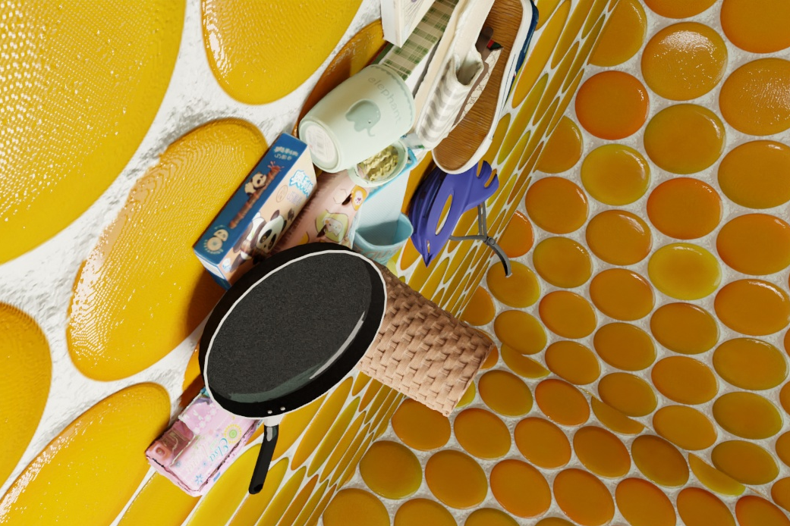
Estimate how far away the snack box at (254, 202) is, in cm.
70.0
